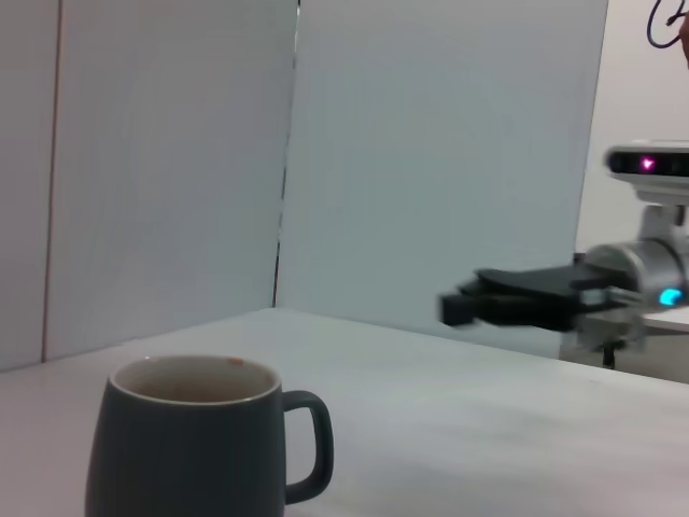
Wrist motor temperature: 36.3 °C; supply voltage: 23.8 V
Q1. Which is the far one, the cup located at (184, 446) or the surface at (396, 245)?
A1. The surface at (396, 245)

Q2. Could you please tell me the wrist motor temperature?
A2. The wrist motor temperature is 36.3 °C.

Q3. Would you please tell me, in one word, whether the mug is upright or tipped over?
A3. Upright.

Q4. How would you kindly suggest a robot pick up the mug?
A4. Grip it gently by the handle.

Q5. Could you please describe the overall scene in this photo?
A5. A dark grey mug with a handle stands on a white surface in the foreground, with pale upright panels behind it. On the right, a blurry robot arm with a black gripper and a white camera-like unit reaches in over the surface.

